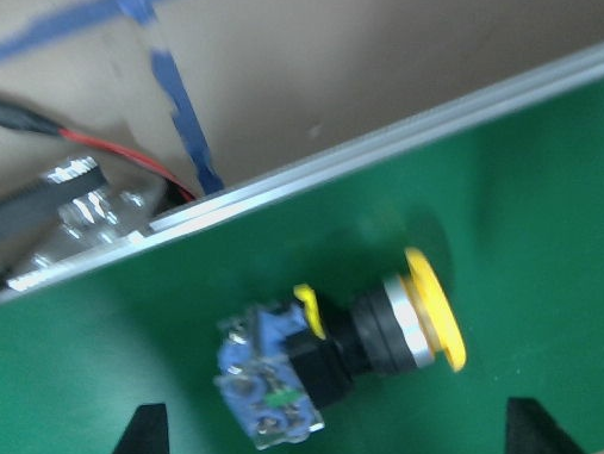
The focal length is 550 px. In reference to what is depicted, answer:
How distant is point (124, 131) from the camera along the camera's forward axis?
0.235 meters

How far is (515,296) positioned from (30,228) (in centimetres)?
17.4

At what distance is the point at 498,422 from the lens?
214mm

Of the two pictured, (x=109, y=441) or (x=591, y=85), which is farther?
(x=109, y=441)

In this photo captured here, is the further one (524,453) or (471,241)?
(471,241)

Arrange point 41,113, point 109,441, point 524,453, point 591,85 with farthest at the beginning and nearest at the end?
point 41,113 → point 109,441 → point 591,85 → point 524,453

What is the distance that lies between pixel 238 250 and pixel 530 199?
0.096 metres

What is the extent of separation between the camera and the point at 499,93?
6.89 inches

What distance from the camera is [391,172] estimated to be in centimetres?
17.3

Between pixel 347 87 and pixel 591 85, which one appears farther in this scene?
pixel 347 87

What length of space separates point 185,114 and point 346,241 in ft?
0.325

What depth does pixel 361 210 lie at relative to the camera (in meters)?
0.177

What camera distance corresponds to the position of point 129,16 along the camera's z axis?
21.8 centimetres

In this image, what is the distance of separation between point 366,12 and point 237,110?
67 mm

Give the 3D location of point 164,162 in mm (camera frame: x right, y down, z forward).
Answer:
(-60, -28, 241)

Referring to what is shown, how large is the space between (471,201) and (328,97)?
8.7cm

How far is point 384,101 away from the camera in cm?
24.1

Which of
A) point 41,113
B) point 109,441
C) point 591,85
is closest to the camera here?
point 591,85

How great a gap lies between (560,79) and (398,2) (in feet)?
0.276

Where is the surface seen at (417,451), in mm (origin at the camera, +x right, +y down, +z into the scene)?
(44, 86, 216)

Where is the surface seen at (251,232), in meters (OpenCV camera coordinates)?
(-0.016, 0.002, 0.178)

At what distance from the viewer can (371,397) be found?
0.205 m

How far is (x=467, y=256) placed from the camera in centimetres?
18.6
